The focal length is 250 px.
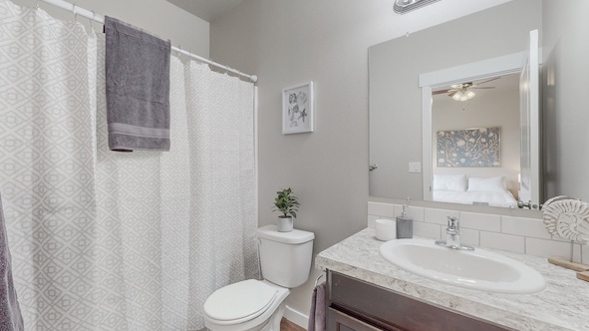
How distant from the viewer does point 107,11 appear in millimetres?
1789

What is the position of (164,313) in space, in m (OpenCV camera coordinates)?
(-0.77, 0.88, 1.53)

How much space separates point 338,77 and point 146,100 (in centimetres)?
112

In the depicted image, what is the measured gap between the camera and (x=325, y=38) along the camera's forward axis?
1643 millimetres

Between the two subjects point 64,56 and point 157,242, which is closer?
point 64,56

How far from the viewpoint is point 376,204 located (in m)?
1.44

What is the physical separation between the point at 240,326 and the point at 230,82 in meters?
1.55

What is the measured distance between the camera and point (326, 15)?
1.64m

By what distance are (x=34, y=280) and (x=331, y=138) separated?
5.25 ft

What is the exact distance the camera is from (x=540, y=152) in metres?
1.02

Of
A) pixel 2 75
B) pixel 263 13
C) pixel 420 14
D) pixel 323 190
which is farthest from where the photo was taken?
pixel 263 13

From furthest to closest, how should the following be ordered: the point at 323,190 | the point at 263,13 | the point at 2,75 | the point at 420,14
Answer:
the point at 263,13 > the point at 323,190 > the point at 420,14 > the point at 2,75

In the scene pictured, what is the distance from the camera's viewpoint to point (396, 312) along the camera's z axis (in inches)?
32.1

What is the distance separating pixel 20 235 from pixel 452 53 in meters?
2.06

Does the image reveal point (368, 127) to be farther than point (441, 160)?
Yes

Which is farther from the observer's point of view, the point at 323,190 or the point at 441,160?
the point at 323,190

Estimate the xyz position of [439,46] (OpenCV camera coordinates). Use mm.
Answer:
(707, -582, 1227)

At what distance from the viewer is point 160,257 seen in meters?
1.50

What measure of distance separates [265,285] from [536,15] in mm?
1844

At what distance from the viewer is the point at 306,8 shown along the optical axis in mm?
1741

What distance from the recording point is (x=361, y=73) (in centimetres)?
149

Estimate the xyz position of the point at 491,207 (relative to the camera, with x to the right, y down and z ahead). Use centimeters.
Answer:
(88, 19, 113)

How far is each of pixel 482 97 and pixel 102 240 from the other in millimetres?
1920
